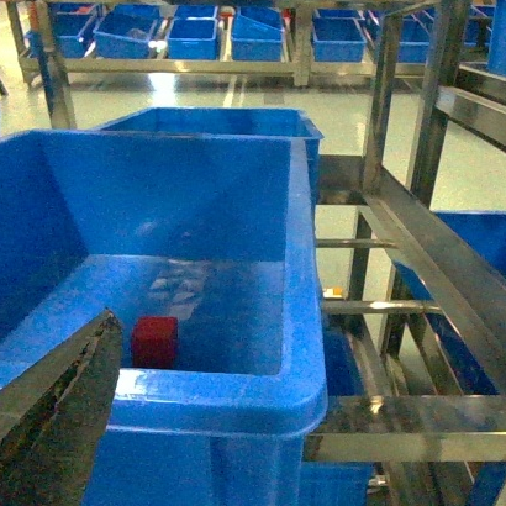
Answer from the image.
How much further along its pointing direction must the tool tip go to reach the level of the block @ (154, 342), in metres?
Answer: 0.245 m
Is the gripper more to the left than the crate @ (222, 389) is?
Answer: no
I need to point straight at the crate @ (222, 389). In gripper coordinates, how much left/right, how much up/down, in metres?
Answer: 0.032 m left and 0.072 m down
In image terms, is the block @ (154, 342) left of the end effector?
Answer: yes
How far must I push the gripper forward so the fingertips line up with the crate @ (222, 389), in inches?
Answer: 1.9 in
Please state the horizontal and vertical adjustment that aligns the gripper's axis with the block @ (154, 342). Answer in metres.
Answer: 0.126 m left and 0.237 m down
